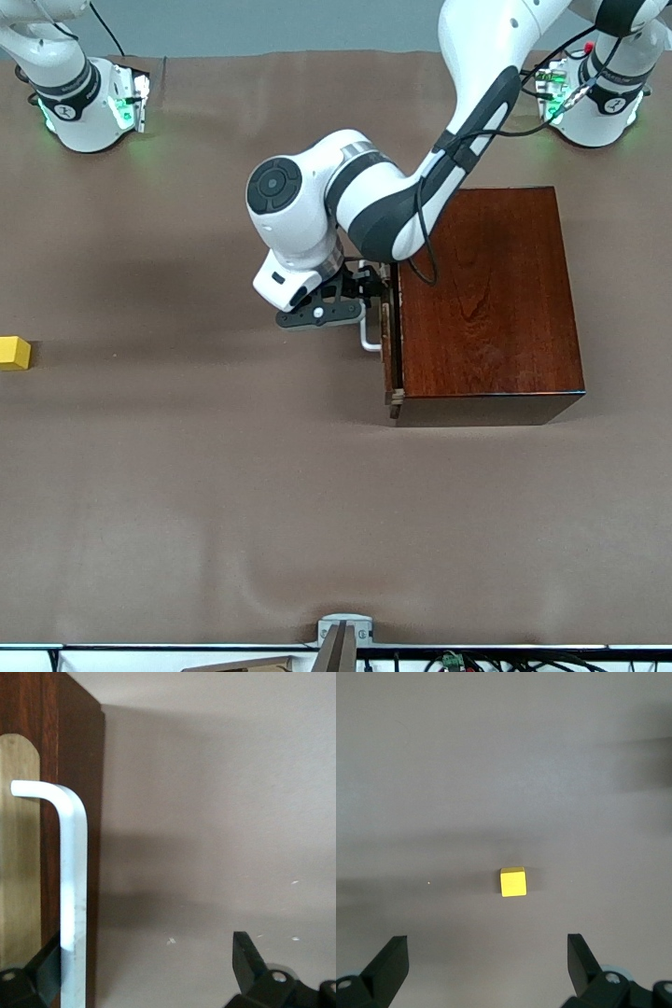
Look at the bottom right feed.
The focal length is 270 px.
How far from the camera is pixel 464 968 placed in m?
0.620

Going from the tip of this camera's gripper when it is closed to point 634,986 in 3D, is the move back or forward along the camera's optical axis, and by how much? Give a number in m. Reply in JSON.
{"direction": "back", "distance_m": 0.059}

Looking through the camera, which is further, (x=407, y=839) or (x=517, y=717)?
(x=407, y=839)

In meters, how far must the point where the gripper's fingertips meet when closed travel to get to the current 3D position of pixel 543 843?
0.427

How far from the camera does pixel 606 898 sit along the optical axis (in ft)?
1.930

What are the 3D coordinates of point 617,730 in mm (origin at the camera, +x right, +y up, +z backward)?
(229, 221, -542)

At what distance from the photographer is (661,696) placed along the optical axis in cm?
53.0

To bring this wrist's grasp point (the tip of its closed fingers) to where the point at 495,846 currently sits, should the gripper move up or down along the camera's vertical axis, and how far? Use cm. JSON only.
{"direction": "up", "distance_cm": 4.8}

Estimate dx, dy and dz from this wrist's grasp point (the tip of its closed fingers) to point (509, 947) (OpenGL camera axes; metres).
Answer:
(0.022, -0.183, -0.446)

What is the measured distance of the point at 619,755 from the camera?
548 mm

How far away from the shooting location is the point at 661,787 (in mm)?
554

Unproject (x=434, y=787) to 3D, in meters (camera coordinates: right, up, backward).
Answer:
(-0.144, 0.110, -0.567)

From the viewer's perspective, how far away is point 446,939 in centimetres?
61.2

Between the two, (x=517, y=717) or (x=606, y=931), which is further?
(x=606, y=931)

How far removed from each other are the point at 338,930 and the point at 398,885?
0.181 meters

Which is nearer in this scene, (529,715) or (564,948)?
(529,715)

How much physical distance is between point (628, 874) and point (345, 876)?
24.40 inches

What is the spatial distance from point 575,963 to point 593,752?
0.500 m

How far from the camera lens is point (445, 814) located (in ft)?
1.884

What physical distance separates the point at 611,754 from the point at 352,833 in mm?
572

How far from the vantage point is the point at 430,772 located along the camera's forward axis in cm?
56.3

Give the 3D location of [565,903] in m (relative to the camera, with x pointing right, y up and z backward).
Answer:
(0.134, -0.139, -0.593)

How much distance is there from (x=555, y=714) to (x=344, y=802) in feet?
1.567

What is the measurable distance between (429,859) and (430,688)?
1.147 feet

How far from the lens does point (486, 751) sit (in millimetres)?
555
